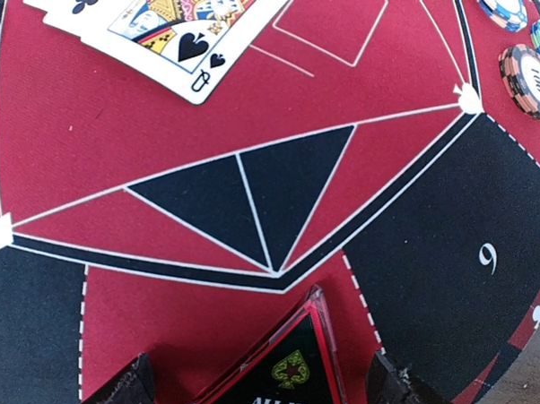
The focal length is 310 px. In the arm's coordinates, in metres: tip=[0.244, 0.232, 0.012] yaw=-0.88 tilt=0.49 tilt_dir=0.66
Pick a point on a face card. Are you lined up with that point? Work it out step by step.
Face card: pixel (185, 44)
Where the gripper would land: (263, 375)
Error right in the picture ~ -0.026 m
Error up in the picture ~ 0.116 m
Picture right, in the arm's axes = (cos(yaw), sin(yaw)) = (cos(-0.88), sin(-0.88)) = (0.637, -0.771)
Picture up, in the arm's axes = (-sin(yaw), cos(yaw)) = (0.771, 0.637)
Move = error right * picture right + error up * picture up = -0.026 * (0.637, -0.771) + 0.116 * (0.771, 0.637) = (0.073, 0.094) m
Goal = tip + move = (0.244, 0.232) + (0.073, 0.094) = (0.317, 0.326) m
Length of the move = sqrt(0.073**2 + 0.094**2) = 0.119 m
Lined up (within 0.02 m)? 0.119 >= 0.02, so no
